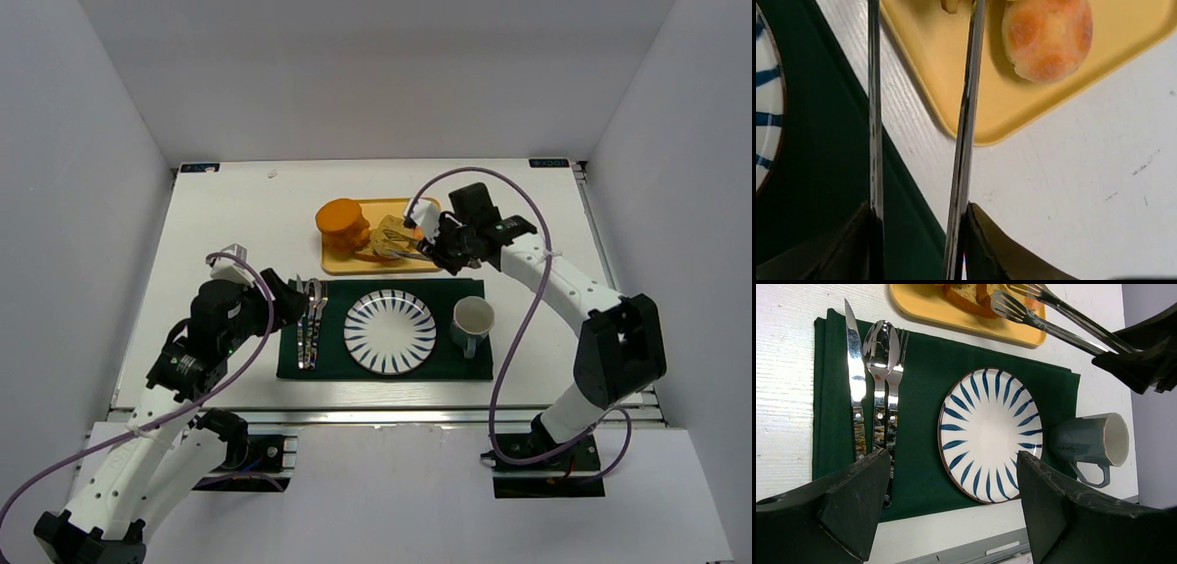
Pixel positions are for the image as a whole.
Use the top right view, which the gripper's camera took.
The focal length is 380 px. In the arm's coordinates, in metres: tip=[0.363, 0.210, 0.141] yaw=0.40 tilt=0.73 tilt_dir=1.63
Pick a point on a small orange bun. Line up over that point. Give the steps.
Small orange bun: pixel (1047, 29)
Where the gripper would land: (879, 162)
Gap right in the image ≈ 0.104 m
Gap up in the image ≈ 0.083 m
Image right, in the arm's axes = (cos(yaw), sin(yaw)) = (cos(0.40), sin(0.40)) = (0.921, 0.389)
Image up, in the arm's axes = (-sin(yaw), cos(yaw)) = (-0.389, 0.921)
Move = gap right × image right + gap up × image up = 0.104 × (0.921, 0.389) + 0.083 × (-0.389, 0.921) = (0.063, 0.117) m
Goal = tip + move = (0.363, 0.210) + (0.063, 0.117) = (0.426, 0.327) m
Distance to move = √(0.063² + 0.117²) = 0.133 m
Lined up to begin with (within 0.02 m)? 0.133 ≥ 0.02, so no
